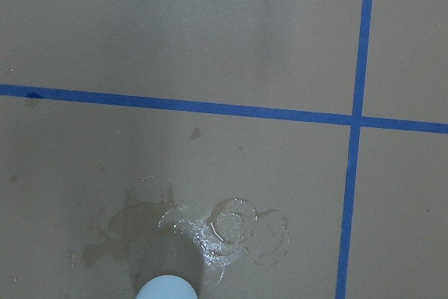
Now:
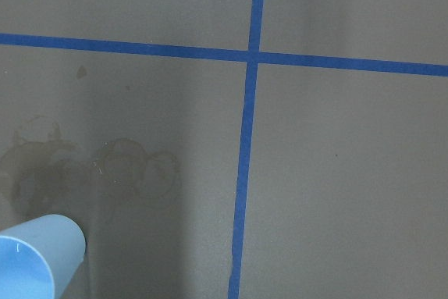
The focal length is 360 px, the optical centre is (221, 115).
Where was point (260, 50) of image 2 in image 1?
[362, 114]
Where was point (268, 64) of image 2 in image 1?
[370, 127]
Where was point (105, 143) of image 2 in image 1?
[217, 202]
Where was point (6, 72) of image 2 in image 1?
[119, 133]
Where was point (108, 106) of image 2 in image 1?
[221, 167]
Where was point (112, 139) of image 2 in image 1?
[223, 198]
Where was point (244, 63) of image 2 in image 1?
[348, 127]
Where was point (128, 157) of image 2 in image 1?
[239, 215]
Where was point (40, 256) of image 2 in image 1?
out of view
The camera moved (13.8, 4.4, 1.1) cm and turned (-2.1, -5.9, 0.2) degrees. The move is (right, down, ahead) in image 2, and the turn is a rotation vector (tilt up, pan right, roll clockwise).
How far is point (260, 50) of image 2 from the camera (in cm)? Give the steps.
In image 1: (362, 114)
Lens distortion: small
With the camera's turn undone = (362, 114) rotated by (2.1, 5.9, -0.2) degrees = (407, 100)
Disparity in x = 407 − 260 = 147 px
Pixels from centre = 407 − 221 = 186 px
Depth = (focal length × move right − pixels from centre × move ahead) / disparity = (360 × 13.8 − 186 × 1.1) / 147 = (4968 − 204.6) / 147 = 4763.4 / 147 = 32.4 cm
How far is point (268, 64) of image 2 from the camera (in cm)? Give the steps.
In image 1: (370, 127)
Lens distortion: small
With the camera's turn undone = (370, 127) rotated by (2.1, 5.9, -0.2) degrees = (415, 113)
Disparity in x = 415 − 268 = 147 px
Pixels from centre = 415 − 221 = 194 px
Depth = (focal length × move right − pixels from centre × move ahead) / disparity = (360 × 13.8 − 194 × 1.1) / 147 = (4968 − 213.4) / 147 = 4754.6 / 147 = 32.3 cm
